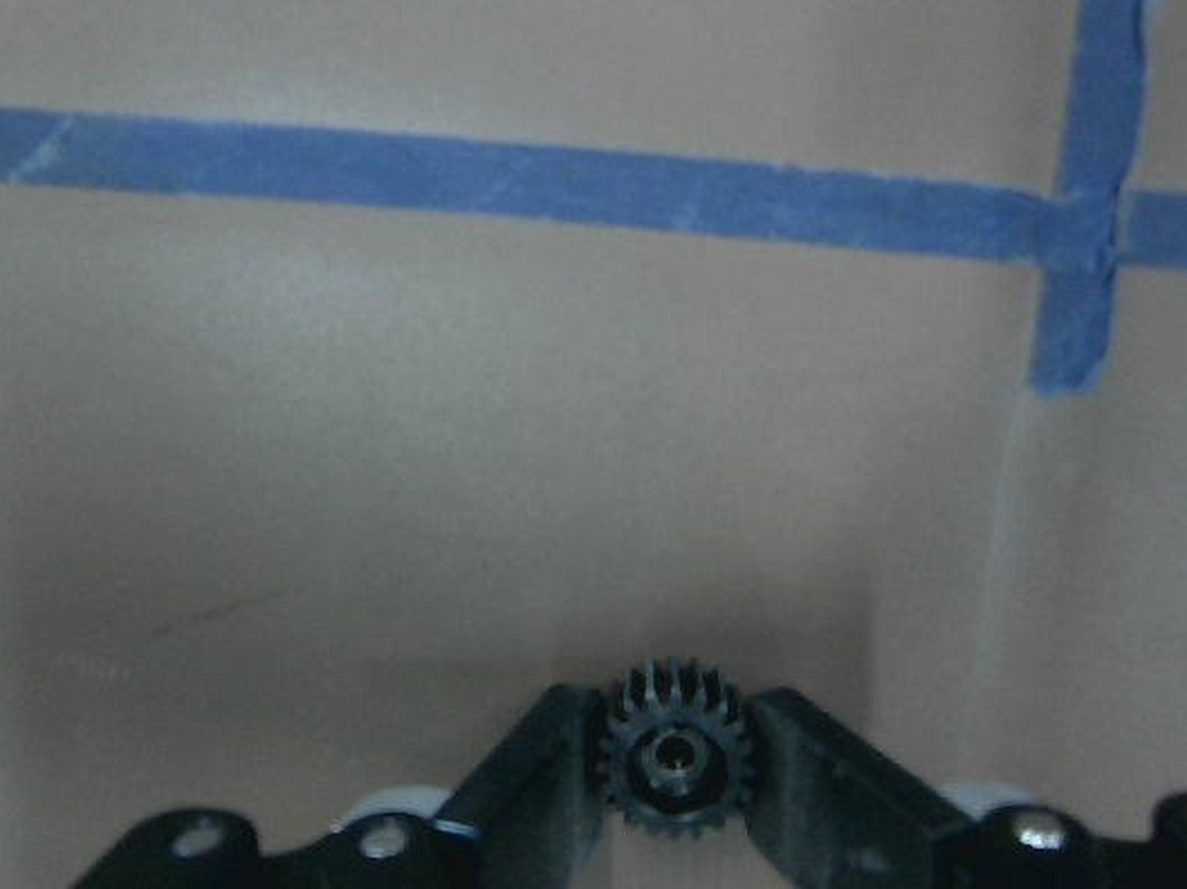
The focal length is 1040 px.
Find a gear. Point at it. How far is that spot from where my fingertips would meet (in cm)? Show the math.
Where the fingertips would meet: pixel (667, 726), depth ≈ 16.0 cm
Gear: pixel (678, 775), depth ≈ 14.1 cm
Ahead = object depth - fingertip depth = 14.1 - 16.0 = -1.9 cm
Right of the fingertips ≈ 0.0 cm
Down from the fingertips ≈ -0.1 cm
Distance = √(ahead² + right² + down²) = √((-1.9)² + 0.0² + (-0.1)²) = 1.9 cm
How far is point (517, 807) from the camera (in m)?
0.115
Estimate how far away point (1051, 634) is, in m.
0.144
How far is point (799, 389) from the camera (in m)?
0.141
